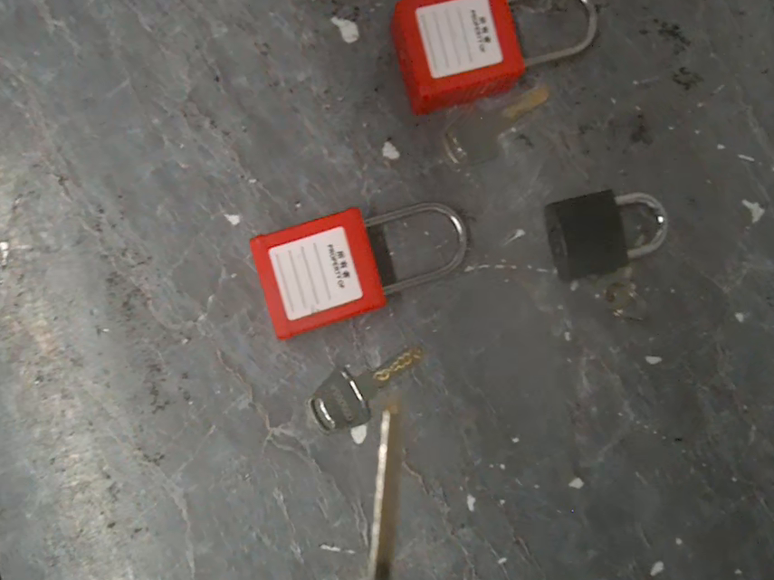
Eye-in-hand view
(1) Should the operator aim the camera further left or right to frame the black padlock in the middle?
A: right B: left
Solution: A
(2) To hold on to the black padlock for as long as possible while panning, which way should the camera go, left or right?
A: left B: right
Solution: B
